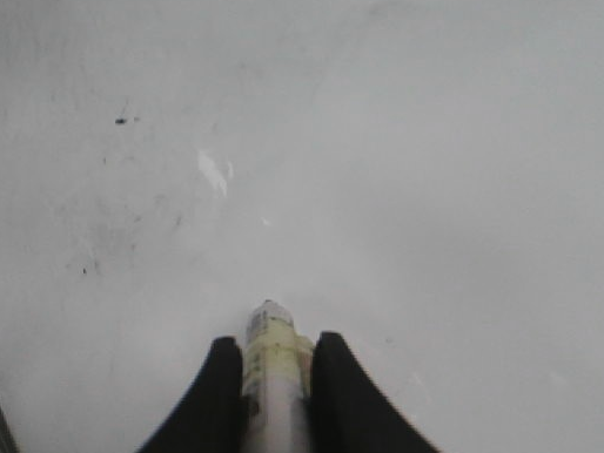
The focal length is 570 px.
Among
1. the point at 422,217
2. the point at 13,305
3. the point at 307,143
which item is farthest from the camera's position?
the point at 13,305

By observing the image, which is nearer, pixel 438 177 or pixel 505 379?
pixel 505 379

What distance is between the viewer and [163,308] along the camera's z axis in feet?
0.812

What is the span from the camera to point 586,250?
20.0 centimetres

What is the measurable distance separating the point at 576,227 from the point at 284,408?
0.147 metres

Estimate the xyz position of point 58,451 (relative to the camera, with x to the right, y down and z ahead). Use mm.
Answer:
(-105, 97, 246)

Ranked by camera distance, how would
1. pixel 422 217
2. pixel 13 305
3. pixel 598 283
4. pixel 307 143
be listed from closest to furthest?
1. pixel 598 283
2. pixel 422 217
3. pixel 307 143
4. pixel 13 305

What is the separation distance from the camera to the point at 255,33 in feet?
0.894

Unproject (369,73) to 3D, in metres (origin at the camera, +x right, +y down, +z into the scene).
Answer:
(0.029, -0.065, 0.246)

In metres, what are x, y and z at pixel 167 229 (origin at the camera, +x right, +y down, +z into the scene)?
(-0.061, 0.001, 0.258)

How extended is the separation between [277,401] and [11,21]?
0.325m

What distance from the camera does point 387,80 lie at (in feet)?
0.796

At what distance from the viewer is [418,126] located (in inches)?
9.14

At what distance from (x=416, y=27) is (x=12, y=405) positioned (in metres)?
0.243

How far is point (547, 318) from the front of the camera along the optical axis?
199 mm

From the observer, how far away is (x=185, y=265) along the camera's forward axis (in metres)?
0.250

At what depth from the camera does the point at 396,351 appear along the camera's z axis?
21.2cm

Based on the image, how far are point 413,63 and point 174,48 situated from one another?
12.1cm

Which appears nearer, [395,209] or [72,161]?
[395,209]

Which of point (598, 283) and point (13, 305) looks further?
point (13, 305)

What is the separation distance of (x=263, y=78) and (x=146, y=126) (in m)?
0.063

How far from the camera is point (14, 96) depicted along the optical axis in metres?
0.315

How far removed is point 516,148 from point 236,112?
121 mm
